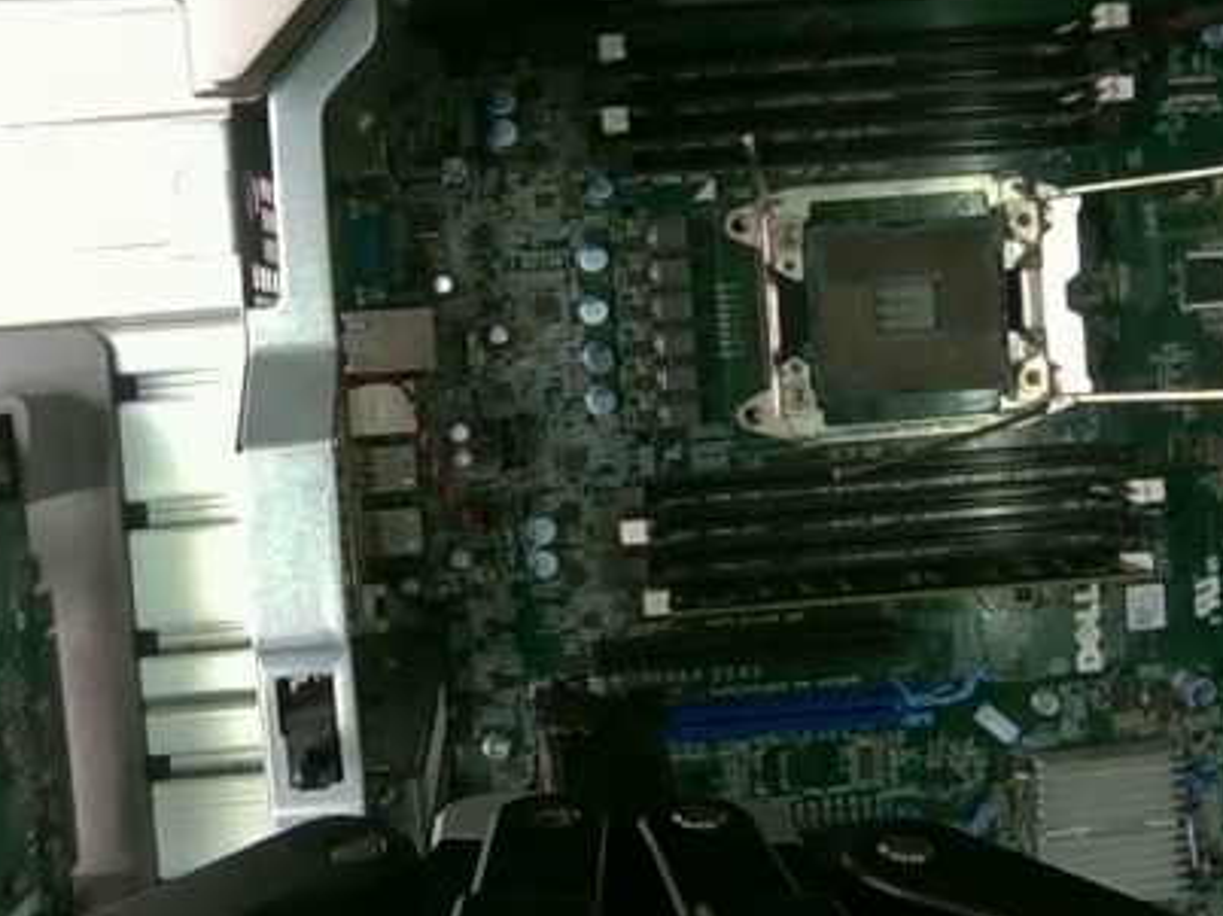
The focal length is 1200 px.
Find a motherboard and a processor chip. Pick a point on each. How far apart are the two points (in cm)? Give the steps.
Motherboard: at (856, 381), depth ~ 35.1 cm
Processor chip: at (905, 296), depth ~ 35.1 cm
Difference across the image ~ 2.9 cm
Depth difference = 35.1 - 35.1 = 0.0 cm
Total distance = sqrt(difference across the image**2 + depth difference**2) = sqrt(2.9**2 + 0.0**2) = 2.9 cm
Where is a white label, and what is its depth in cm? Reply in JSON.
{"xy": [1148, 594], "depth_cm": 35.7}
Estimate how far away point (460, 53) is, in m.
0.35
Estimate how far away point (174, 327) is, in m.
0.37
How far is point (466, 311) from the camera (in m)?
0.35
